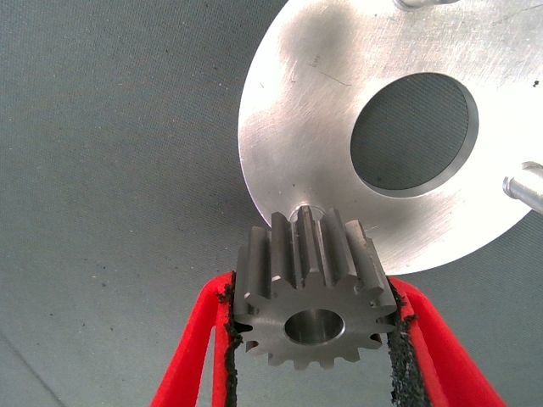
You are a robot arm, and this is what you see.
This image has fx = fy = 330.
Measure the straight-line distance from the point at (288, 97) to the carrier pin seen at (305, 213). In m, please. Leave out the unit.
0.052
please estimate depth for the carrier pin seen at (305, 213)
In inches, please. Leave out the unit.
3.6
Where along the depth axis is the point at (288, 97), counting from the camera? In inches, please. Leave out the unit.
4.8
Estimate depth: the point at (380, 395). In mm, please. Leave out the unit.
223
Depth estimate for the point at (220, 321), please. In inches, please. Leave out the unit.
3.0
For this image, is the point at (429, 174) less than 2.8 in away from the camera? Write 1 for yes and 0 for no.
0
